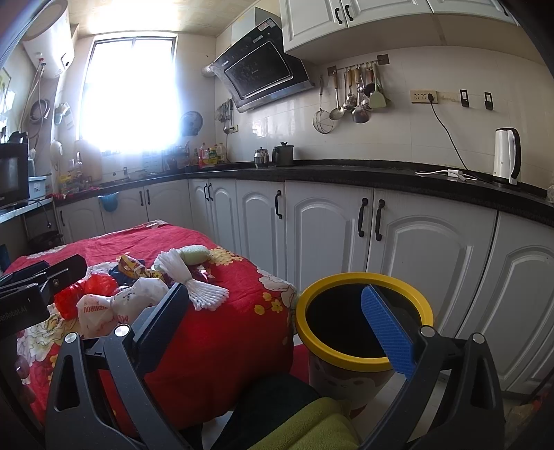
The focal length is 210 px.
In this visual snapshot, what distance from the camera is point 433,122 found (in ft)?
2.464

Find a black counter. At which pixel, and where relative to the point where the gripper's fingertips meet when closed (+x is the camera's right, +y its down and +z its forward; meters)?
[346, 173], offset (0.225, -0.207, 0.504)

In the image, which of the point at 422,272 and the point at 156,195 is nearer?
the point at 422,272

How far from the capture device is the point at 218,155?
2131 mm

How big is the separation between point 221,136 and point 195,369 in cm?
245.2

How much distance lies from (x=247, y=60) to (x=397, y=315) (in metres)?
1.805

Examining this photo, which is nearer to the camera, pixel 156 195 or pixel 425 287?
pixel 425 287

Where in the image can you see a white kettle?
[507, 156]

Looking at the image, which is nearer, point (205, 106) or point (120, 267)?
point (120, 267)

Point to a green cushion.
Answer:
(312, 426)

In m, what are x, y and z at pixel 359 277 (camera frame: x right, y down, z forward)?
(0.199, 0.120, 0.469)

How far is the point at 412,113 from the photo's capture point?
2.710 feet

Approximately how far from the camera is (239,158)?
2053 millimetres

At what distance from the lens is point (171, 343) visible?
222mm

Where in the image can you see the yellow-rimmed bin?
(364, 322)

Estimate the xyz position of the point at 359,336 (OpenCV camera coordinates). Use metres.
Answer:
(0.225, 0.293, 0.484)

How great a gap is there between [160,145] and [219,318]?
2298mm

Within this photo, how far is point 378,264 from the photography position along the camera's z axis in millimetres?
632

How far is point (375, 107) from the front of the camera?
2.992ft

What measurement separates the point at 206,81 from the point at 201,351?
283.6cm

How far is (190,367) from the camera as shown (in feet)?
0.668
